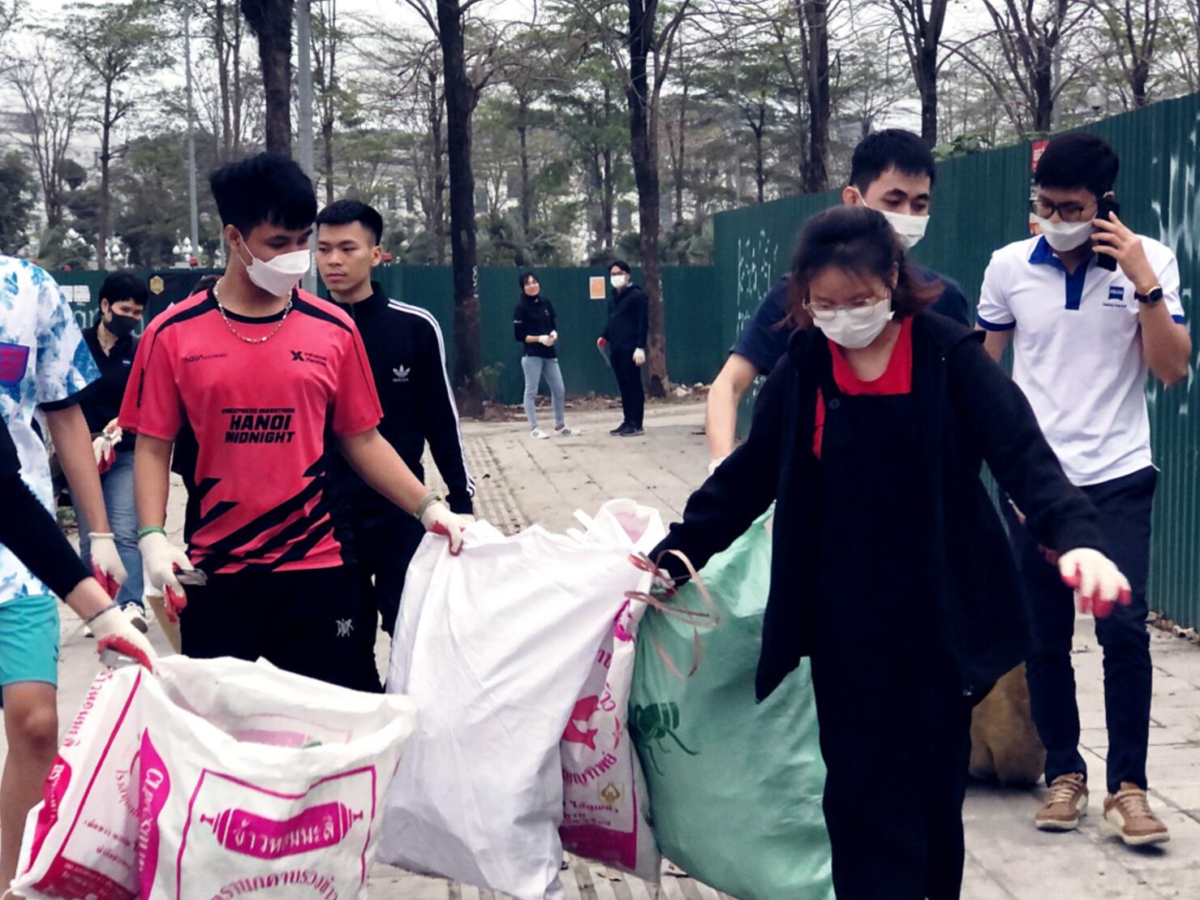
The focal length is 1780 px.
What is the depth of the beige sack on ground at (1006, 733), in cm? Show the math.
Endpoints: (1020, 664), (1013, 787)
Physical span ≈ 38.4 cm
Span in the image = √((1020 − 1013)² + (787 − 664)²) = 123 px
Distance from the camera = focal length × physical span ÷ span in the image = 1780 × 38.4 ÷ 123 = 555.7 cm
